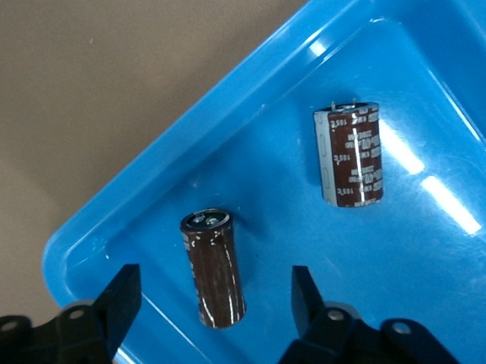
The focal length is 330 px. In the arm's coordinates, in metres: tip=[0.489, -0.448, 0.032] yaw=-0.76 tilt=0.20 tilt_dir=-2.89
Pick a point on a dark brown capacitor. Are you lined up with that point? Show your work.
Dark brown capacitor: pixel (214, 269)
Going straight down, the gripper lands at: (218, 276)
Gap right in the picture: about -0.002 m
Gap up in the picture: about 0.005 m
Picture right, in the arm's axes = (cos(yaw), sin(yaw)) = (cos(-0.76), sin(-0.76)) = (0.725, -0.689)
Picture up, in the arm's axes = (-sin(yaw), cos(yaw)) = (0.689, 0.725)
Move = gap right * picture right + gap up * picture up = -0.002 * (0.725, -0.689) + 0.005 * (0.689, 0.725) = (0.002, 0.005) m
Target = tip + move = (0.489, -0.448) + (0.002, 0.005) = (0.491, -0.443) m
Distance to move = sqrt(0.002^2 + 0.005^2) = 0.005 m
Lined up (within 0.02 m)? 0.005 < 0.02, so yes
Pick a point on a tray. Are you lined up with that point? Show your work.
Tray: pixel (217, 140)
Going straight down, the gripper lands at: (218, 276)
Gap right in the picture: about 0.000 m
Gap up in the picture: about 0.071 m
Picture right, in the arm's axes = (cos(yaw), sin(yaw)) = (cos(-0.76), sin(-0.76)) = (0.725, -0.689)
Picture up, in the arm's axes = (-sin(yaw), cos(yaw)) = (0.689, 0.725)
Move = gap right * picture right + gap up * picture up = 0.000 * (0.725, -0.689) + 0.071 * (0.689, 0.725) = (0.049, 0.051) m
Target = tip + move = (0.489, -0.448) + (0.049, 0.051) = (0.538, -0.397) m
Distance to move = sqrt(0.049^2 + 0.051^2) = 0.071 m
Lined up (within 0.02 m)? 0.071 >= 0.02, so no
